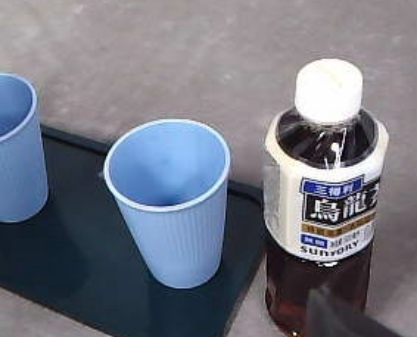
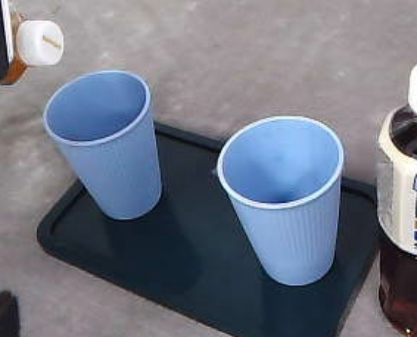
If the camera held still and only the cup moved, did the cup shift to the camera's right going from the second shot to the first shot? No
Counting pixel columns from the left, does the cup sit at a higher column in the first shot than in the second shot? No
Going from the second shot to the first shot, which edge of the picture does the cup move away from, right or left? Right
